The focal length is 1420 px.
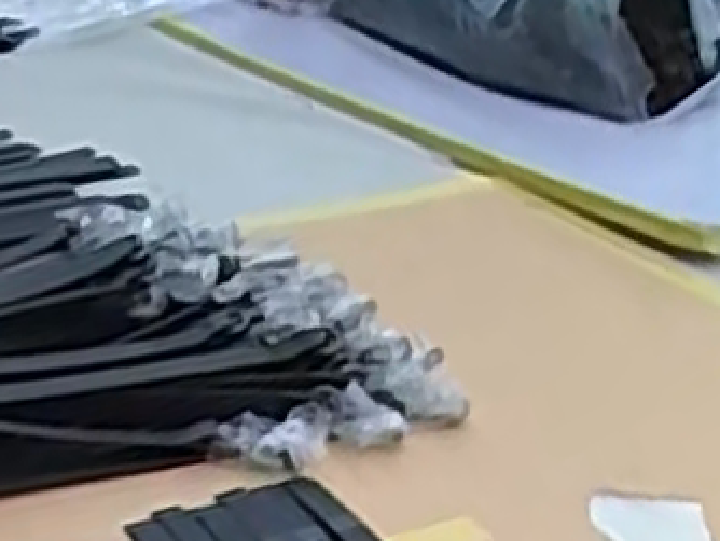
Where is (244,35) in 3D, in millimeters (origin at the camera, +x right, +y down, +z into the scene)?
(-120, -245, 1487)

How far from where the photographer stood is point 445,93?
126.6 centimetres

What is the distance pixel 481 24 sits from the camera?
4.090ft

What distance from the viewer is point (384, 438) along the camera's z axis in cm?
70.3

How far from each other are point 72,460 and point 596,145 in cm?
66.7

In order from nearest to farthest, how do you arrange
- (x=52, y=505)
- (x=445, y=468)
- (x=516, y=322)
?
(x=52, y=505), (x=445, y=468), (x=516, y=322)

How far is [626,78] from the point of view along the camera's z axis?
1.190 meters

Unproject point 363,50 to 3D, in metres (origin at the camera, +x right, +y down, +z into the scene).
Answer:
(0.002, -0.205, 1.341)

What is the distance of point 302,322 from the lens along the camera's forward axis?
2.486 ft

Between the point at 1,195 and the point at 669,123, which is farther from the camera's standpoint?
the point at 669,123

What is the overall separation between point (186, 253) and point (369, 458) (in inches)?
7.25

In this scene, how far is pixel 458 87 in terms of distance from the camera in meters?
1.260

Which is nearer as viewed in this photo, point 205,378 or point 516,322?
point 205,378

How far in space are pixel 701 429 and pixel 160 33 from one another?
2.455ft

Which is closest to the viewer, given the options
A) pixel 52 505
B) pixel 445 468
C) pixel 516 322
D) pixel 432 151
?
pixel 52 505

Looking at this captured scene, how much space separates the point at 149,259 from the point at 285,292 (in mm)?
82

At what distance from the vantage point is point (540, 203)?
1.065 metres

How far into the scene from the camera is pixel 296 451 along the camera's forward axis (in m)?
0.672

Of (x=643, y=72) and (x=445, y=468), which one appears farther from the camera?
(x=643, y=72)

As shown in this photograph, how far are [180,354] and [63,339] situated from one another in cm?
6.1

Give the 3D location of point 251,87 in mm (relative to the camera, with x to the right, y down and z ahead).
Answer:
(-95, -159, 1241)

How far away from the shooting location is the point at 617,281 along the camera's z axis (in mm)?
966

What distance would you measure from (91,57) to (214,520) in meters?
0.781
